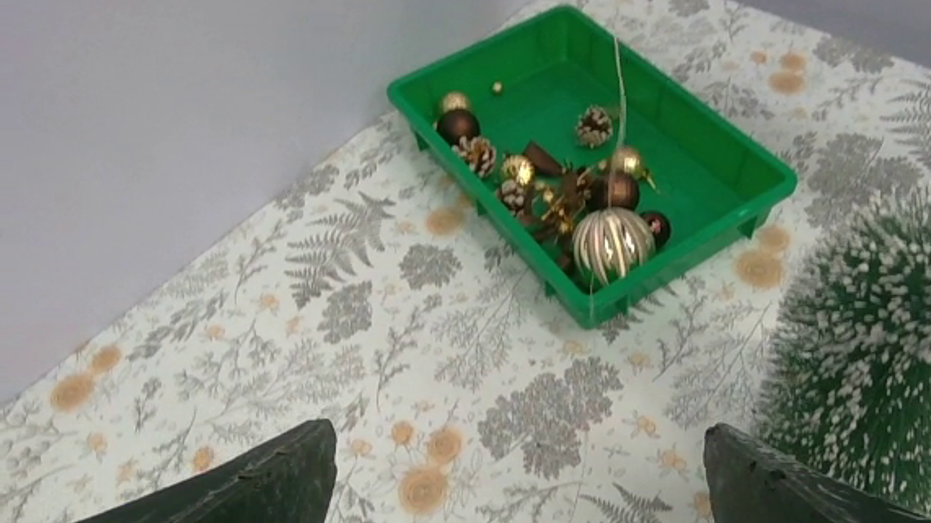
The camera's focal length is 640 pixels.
TCP lateral offset to the ribbed gold ball near [612, 245]	right 7.4 cm
fingertip plane to the ribbed gold ball near [612, 245]	33.8 cm
